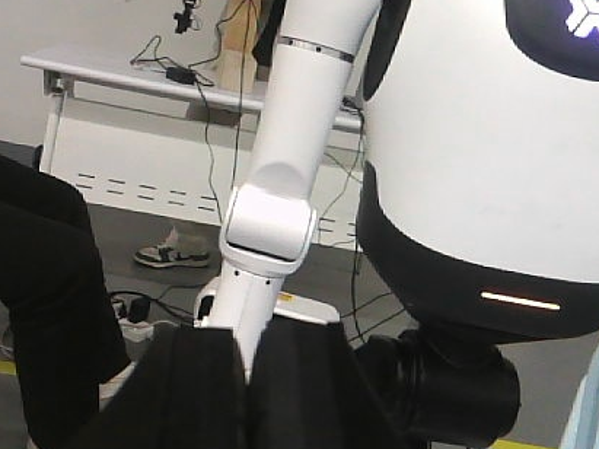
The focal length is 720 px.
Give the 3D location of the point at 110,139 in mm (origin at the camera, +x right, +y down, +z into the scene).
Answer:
(-587, -263, 2190)

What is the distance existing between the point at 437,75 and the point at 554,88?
4.00 inches

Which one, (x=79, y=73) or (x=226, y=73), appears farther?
(x=226, y=73)

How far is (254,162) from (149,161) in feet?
4.942

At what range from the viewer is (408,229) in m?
0.714

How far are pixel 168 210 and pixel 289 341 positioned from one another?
7.130ft

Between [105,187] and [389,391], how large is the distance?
5.254ft

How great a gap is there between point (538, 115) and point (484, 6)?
0.361 ft

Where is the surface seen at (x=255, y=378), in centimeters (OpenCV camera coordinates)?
(-0.6, 2.2, 10.5)

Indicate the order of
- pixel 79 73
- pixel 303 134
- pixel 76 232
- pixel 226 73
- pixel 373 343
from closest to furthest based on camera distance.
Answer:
1. pixel 303 134
2. pixel 373 343
3. pixel 76 232
4. pixel 79 73
5. pixel 226 73

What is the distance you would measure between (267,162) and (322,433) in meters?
0.669

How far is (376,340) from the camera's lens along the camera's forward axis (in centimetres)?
89.3

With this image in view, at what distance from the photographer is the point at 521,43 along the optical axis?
0.654 meters

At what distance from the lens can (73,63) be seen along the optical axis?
80.11 inches

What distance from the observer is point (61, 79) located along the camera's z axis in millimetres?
2108

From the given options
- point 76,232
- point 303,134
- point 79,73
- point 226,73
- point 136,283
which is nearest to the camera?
point 303,134

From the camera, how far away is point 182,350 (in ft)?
0.351

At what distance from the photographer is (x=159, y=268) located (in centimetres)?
283.5

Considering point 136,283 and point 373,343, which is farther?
point 136,283

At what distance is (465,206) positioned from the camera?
0.687 metres

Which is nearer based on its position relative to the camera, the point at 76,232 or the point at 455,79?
the point at 455,79

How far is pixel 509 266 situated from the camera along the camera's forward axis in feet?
2.280

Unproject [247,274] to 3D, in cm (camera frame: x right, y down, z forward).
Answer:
(-5.6, 5.4, 76.8)
